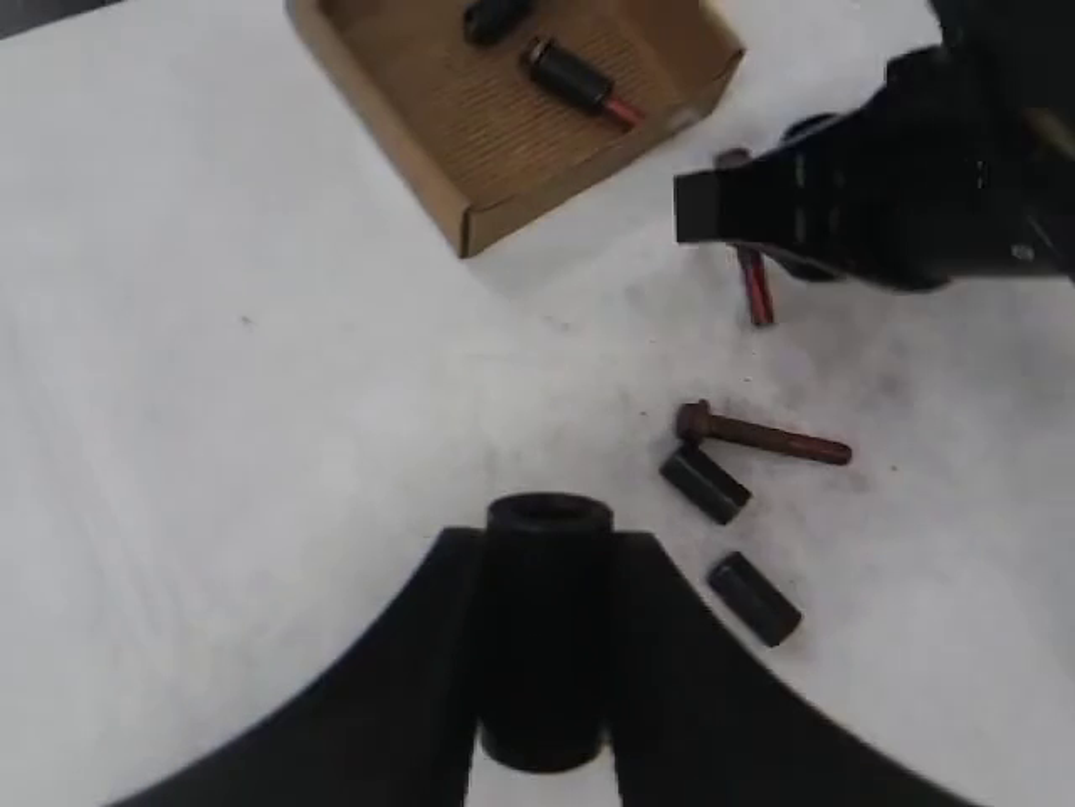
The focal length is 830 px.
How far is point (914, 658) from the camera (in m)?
0.319
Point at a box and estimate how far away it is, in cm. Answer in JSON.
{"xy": [403, 152], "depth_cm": 34.6}
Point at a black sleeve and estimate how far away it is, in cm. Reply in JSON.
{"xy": [540, 648], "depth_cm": 10.6}
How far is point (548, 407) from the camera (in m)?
0.339
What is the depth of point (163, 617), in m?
0.295
